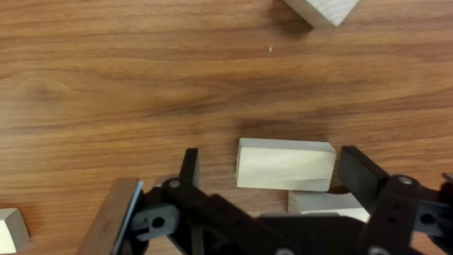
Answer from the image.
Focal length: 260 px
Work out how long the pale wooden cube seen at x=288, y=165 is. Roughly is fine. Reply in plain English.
Approximately 6 cm.

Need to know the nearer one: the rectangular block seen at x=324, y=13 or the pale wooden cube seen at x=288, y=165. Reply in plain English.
The rectangular block.

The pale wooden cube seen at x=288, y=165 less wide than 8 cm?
Yes.

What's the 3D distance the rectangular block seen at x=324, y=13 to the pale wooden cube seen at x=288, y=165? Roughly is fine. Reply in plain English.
Around 9 cm, point to point.

